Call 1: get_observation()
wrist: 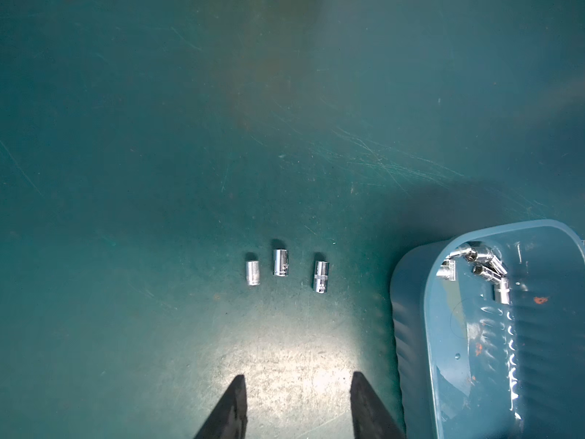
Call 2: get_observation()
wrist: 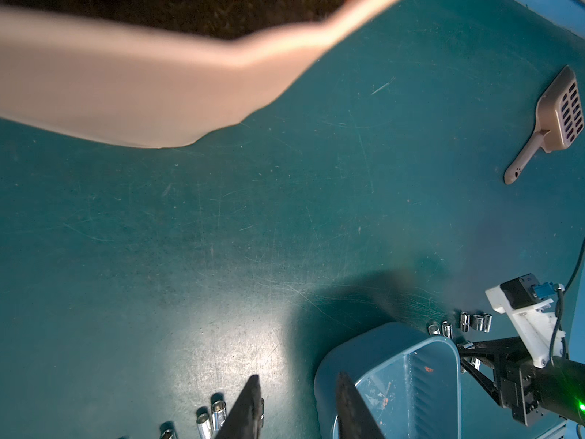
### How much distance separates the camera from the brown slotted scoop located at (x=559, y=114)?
340mm

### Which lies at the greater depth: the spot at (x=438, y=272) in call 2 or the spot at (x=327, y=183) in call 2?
The spot at (x=438, y=272) in call 2

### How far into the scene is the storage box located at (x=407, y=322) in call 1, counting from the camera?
189mm

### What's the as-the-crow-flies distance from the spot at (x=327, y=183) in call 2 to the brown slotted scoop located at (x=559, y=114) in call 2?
372mm

